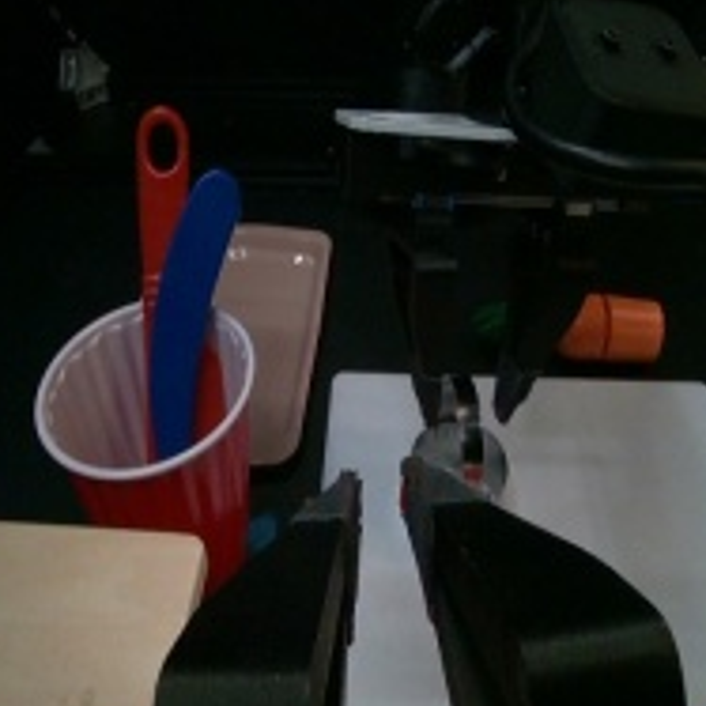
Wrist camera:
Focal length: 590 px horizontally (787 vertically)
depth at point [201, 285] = 285 millimeters
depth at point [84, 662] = 185 millimeters
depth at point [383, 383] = 415 millimeters
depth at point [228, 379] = 302 millimeters
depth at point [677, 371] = 415 millimeters
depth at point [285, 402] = 405 millimeters
